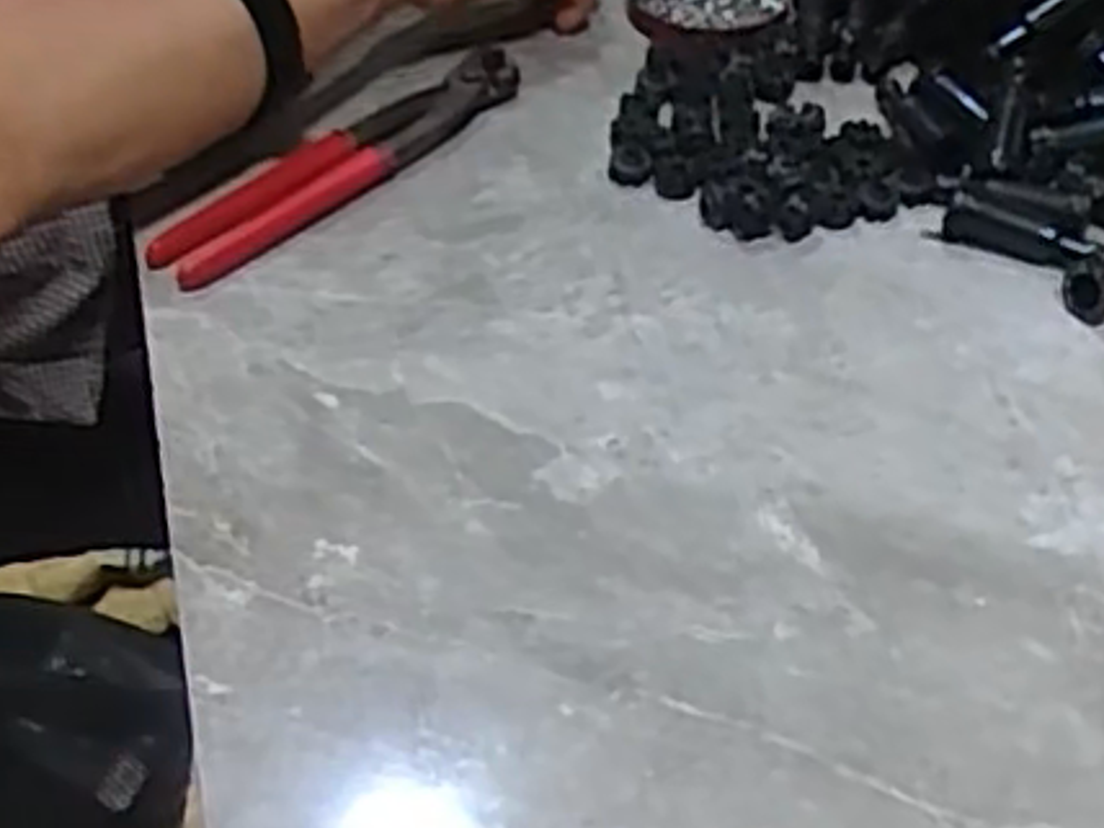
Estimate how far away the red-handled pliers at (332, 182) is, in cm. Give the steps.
Edges: (165, 271), (512, 62)
Real span across the view ≈ 17.8 cm
Apparent span = √((512 - 165)² + (271 - 62)²) = 405 px
Focal length ≈ 1450 px
Distance = focal length × real span / apparent span = 1450 × 17.8 / 405 = 63.7 cm
